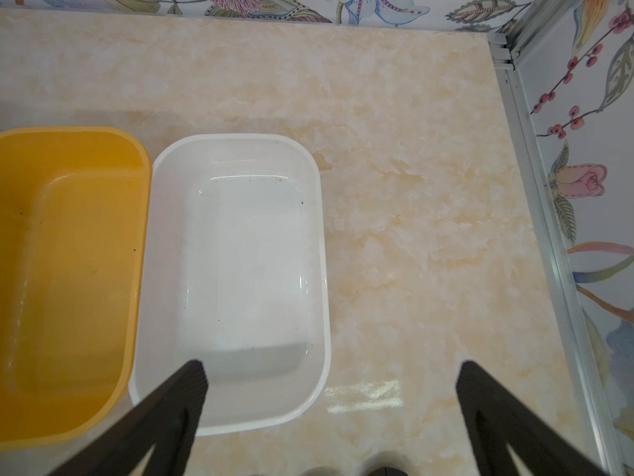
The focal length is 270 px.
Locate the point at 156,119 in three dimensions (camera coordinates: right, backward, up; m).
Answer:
(-0.201, -0.343, 0.139)

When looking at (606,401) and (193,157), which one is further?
(606,401)

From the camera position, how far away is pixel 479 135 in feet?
1.203

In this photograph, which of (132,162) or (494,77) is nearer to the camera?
(132,162)

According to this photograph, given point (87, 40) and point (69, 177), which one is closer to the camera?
point (69, 177)

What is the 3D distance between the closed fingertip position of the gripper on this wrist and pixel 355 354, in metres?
0.217

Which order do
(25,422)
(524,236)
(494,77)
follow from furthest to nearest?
(494,77), (524,236), (25,422)

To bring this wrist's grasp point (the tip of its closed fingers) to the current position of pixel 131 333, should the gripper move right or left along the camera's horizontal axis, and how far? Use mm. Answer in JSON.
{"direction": "left", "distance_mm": 154}

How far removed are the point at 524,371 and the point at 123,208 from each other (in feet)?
1.615

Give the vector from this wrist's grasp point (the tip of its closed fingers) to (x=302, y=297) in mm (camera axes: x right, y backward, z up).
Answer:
(-22, -207, -14)

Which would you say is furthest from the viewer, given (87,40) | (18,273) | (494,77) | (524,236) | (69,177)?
(494,77)

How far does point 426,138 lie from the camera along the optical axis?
361mm

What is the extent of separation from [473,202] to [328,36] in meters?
0.307

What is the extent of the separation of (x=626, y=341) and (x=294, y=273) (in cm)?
42.5

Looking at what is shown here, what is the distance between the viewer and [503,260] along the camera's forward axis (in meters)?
0.329

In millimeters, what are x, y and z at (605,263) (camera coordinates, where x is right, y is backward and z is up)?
(388, -336, -32)

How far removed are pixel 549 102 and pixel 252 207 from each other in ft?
1.605

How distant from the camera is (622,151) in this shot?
0.309 metres

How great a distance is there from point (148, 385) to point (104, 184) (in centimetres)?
21.6

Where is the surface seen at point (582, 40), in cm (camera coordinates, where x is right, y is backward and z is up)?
(37.9, -34.7, 26.2)

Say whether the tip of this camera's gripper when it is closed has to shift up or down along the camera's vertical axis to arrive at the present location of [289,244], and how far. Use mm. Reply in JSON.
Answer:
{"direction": "up", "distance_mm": 41}

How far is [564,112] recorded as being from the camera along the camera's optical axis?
14.95 inches

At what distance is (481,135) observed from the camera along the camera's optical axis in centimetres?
36.7

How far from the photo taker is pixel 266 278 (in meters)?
0.307

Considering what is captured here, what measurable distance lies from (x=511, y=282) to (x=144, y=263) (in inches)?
15.91

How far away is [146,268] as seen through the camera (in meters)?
0.243

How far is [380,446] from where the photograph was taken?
280 millimetres
